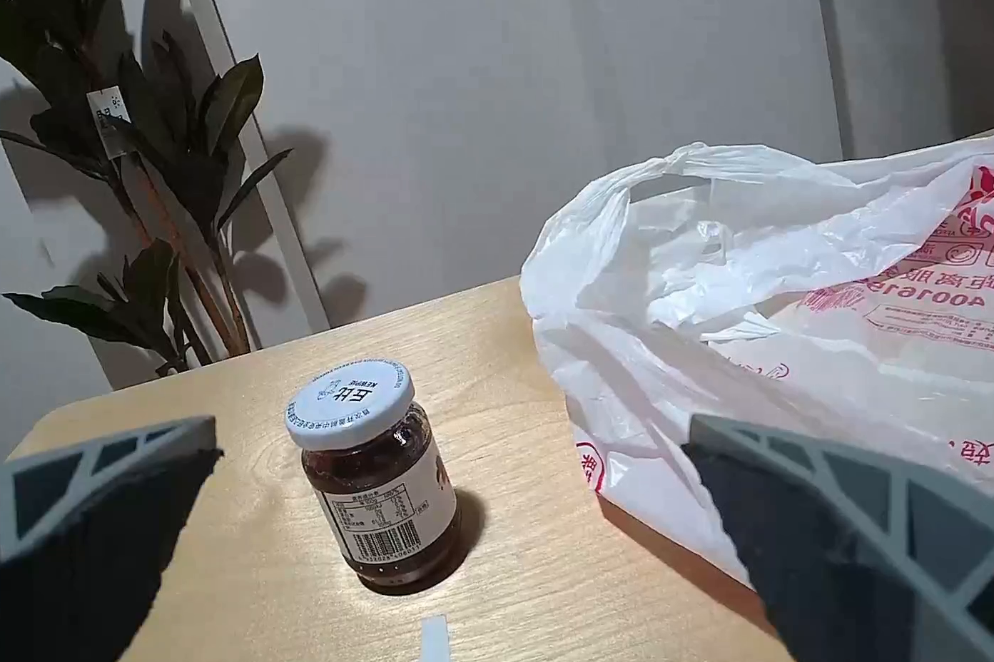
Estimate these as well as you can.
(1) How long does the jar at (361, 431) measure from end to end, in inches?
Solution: 4.1
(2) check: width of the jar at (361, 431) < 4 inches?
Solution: yes
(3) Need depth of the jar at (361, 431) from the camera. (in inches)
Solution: 10.6
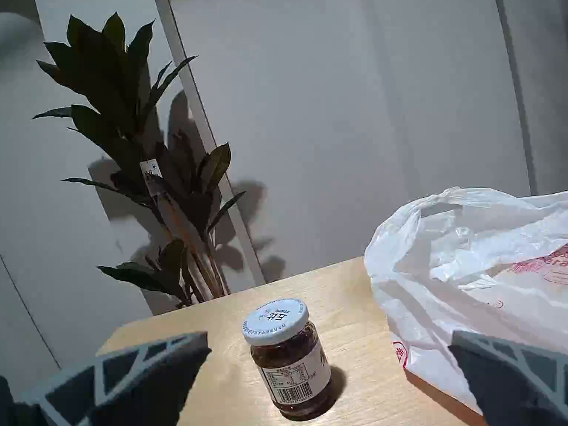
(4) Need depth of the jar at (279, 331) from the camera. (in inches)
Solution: 10.6
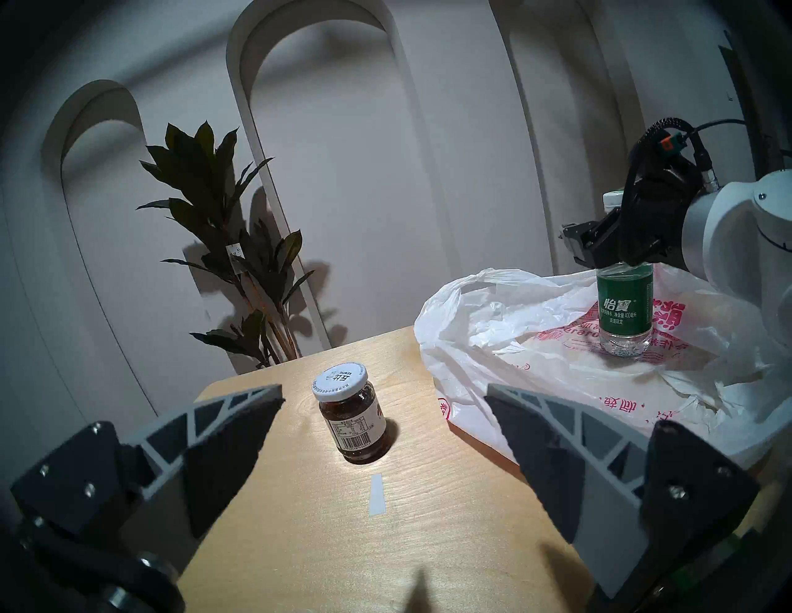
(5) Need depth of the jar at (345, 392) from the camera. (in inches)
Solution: 10.7
